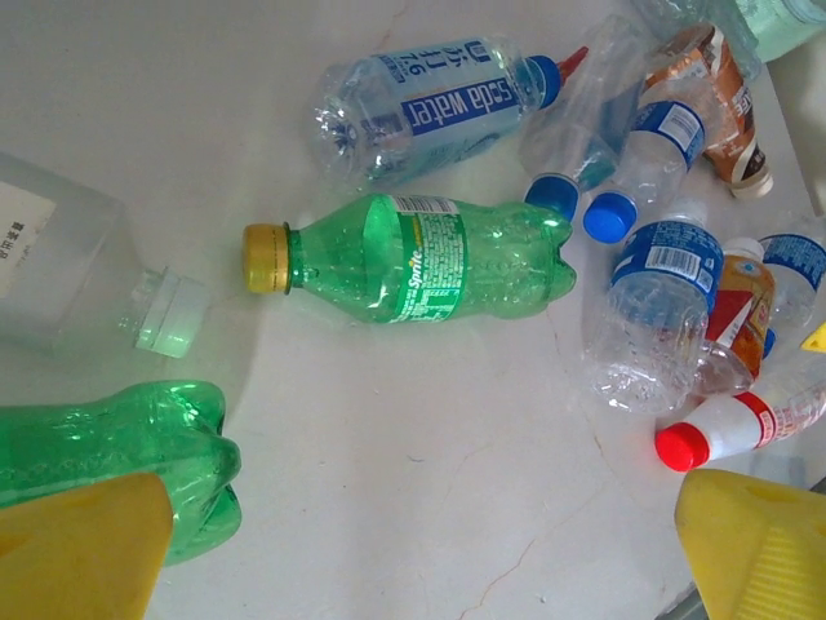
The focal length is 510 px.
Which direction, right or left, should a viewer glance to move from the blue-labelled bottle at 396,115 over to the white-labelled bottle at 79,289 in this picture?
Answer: Left.
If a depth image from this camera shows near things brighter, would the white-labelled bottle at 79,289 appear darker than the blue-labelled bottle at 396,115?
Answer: No.
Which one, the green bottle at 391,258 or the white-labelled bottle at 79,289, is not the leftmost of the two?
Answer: The green bottle.
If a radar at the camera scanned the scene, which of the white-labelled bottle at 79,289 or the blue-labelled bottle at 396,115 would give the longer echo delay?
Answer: The blue-labelled bottle.
